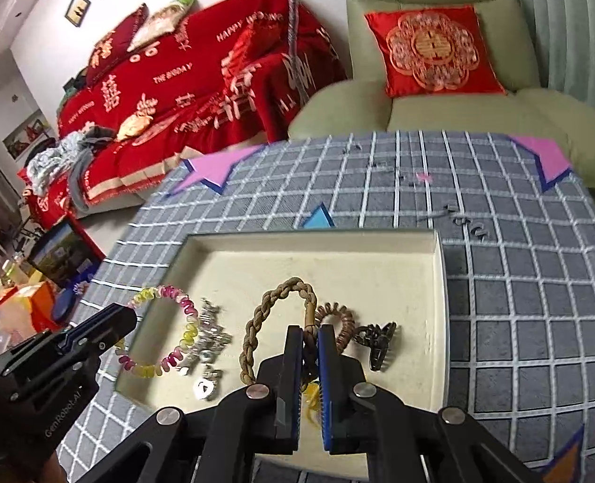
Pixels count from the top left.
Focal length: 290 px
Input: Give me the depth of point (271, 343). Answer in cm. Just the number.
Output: 25.0
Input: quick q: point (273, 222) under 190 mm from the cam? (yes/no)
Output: No.
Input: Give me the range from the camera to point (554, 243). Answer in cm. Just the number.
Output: 22.7
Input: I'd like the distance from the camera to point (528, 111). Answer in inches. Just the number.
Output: 23.0
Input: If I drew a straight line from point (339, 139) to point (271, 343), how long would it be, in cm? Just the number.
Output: 36.1
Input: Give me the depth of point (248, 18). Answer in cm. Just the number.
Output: 114.8
